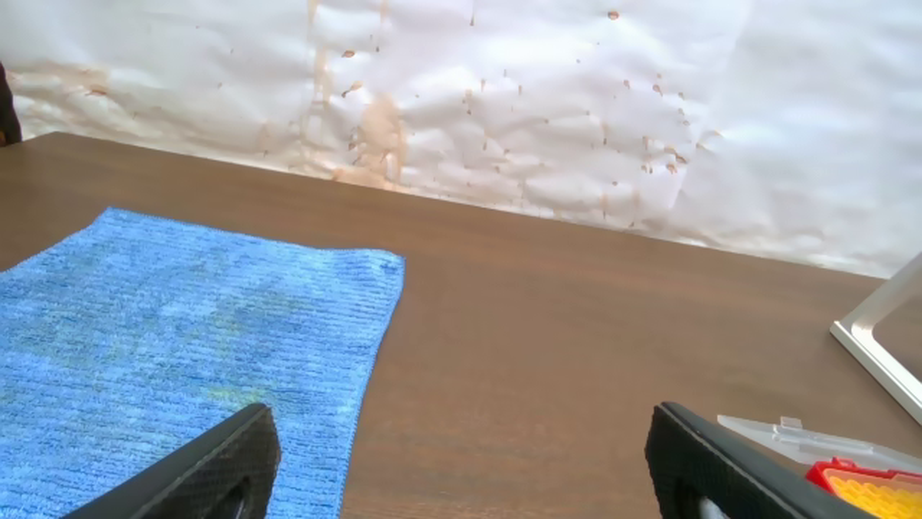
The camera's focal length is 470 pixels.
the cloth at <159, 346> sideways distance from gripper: left: 9 in
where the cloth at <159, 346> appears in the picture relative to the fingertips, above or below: above
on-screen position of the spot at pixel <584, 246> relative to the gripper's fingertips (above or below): above
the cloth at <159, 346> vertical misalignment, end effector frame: down: 5 in
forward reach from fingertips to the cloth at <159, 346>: 7 in
